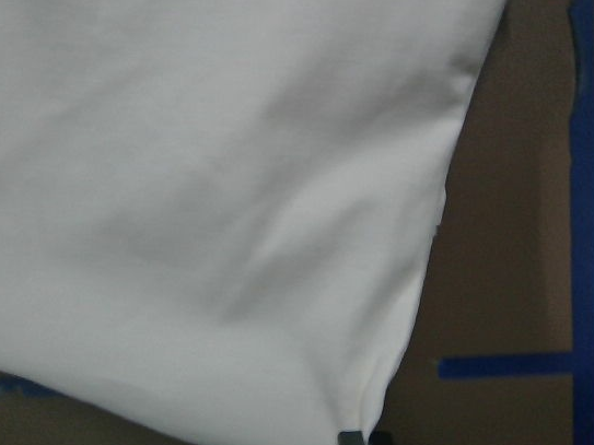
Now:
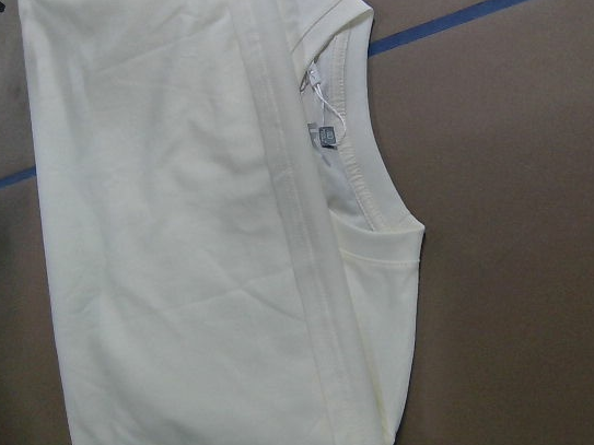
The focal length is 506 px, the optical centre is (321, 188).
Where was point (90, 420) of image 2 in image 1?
out of view
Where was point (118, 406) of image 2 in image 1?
out of view
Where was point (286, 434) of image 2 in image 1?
out of view
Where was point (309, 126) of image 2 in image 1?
out of view
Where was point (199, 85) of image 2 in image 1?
out of view
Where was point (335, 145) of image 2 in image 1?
out of view
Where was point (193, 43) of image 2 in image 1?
out of view
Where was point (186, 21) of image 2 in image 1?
out of view
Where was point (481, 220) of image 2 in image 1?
out of view
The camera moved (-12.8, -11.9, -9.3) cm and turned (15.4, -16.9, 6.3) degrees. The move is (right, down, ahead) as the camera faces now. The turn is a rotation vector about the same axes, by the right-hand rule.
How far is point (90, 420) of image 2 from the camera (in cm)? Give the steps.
Same point in image 1: out of view, so can't triangulate
Estimated depth ≈ 41.8 cm
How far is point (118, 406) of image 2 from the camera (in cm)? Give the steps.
Same point in image 1: out of view, so can't triangulate
Estimated depth ≈ 40.7 cm
